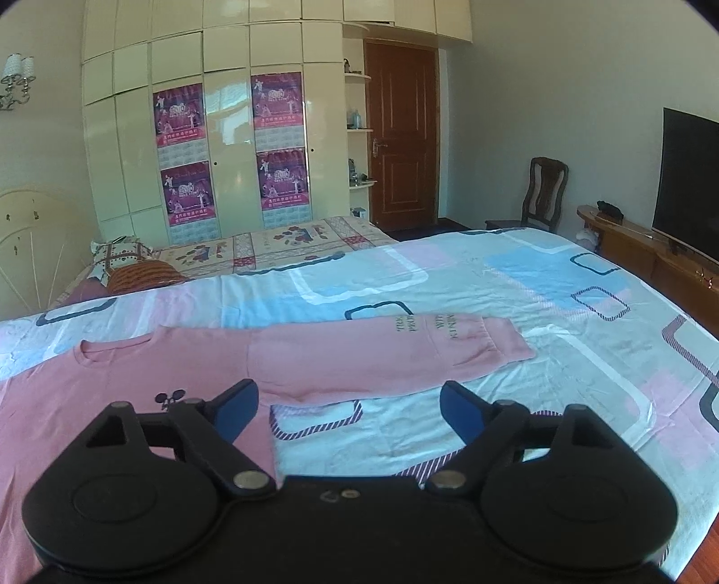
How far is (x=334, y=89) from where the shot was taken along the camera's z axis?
87.63 inches

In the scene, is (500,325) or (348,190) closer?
(500,325)

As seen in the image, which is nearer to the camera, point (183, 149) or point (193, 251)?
point (193, 251)

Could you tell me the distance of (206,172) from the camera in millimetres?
2192

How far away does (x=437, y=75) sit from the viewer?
9.322 feet

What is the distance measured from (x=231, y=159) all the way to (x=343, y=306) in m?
2.182

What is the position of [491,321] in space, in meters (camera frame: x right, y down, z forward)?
(0.212, 0.023, 0.483)

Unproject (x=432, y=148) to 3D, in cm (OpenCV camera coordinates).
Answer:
(85.9, -170.5, 324.4)

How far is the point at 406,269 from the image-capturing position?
0.675m

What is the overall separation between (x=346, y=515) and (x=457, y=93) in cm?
372.4

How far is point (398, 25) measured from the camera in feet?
6.781

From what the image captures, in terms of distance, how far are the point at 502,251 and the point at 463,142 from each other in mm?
2854

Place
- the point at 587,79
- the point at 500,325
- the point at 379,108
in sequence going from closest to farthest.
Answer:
the point at 500,325 < the point at 587,79 < the point at 379,108

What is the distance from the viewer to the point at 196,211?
2293 millimetres

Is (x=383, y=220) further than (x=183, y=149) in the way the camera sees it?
Yes

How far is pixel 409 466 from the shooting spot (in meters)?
0.294

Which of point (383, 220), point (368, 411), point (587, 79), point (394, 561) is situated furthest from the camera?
point (383, 220)

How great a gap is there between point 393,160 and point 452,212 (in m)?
0.885

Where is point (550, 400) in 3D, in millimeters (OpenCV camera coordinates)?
(237, 113, 341)

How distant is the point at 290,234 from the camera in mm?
1936

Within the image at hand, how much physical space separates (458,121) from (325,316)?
330.0 cm

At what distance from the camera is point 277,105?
2144 millimetres

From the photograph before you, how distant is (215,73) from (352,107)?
1.267m
